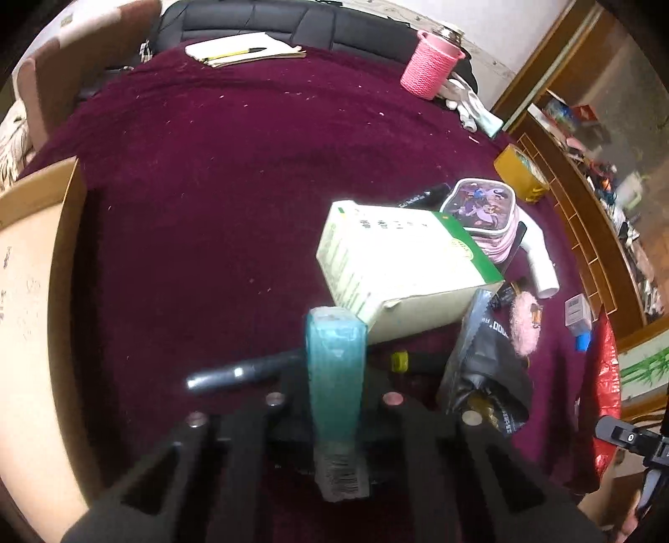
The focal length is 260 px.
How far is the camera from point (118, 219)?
139mm

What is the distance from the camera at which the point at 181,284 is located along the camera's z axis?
13.8 centimetres

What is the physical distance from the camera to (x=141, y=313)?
123 millimetres

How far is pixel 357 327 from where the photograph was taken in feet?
0.254

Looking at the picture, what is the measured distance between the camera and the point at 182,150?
0.596 feet

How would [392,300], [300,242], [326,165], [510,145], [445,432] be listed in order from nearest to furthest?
[445,432], [392,300], [300,242], [326,165], [510,145]

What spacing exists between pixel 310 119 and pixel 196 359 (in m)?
0.261

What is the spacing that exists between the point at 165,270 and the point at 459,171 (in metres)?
0.348

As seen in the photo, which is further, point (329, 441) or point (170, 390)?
point (170, 390)

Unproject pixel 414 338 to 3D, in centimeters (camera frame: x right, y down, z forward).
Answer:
(5.6, 3.9, 16.9)

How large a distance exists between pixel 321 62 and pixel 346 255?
1.533ft

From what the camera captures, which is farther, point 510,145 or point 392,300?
point 510,145

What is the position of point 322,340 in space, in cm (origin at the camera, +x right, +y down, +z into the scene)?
(-0.3, 1.8, 7.7)

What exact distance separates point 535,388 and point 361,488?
0.728 ft

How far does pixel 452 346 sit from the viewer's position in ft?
0.576

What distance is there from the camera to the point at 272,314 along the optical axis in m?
0.148

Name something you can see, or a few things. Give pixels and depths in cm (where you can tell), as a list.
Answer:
- green-and-white carton [397,267]: 12.3 cm
- cardboard box [37,292]
- maroon tablecloth [208,188]: 17.3 cm
- black pouch [480,363]: 10.5 cm
- dark pen [242,371]: 12.4 cm

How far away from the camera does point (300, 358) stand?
0.134 meters
